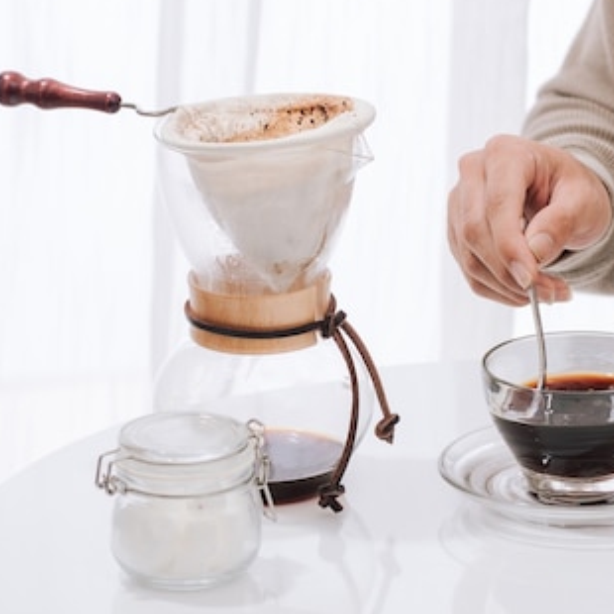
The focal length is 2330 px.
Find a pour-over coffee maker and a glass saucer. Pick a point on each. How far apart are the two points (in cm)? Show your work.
Pour-over coffee maker: pixel (270, 280), depth: about 118.1 cm
Glass saucer: pixel (517, 504), depth: about 115.8 cm
Offset in the image plane: about 16.7 cm
Depth offset = 118.1 - 115.8 = 2.3 cm
Straight-line distance = sqrt(offset in the image plane^2 + depth offset^2) = sqrt(16.7^2 + 2.3^2) = 16.9 cm
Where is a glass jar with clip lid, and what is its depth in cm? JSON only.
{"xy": [187, 498], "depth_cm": 108.5}
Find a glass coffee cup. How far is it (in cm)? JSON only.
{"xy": [585, 412], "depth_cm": 113.8}
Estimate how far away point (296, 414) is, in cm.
123.6
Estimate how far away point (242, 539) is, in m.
1.10
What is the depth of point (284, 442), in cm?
122.5
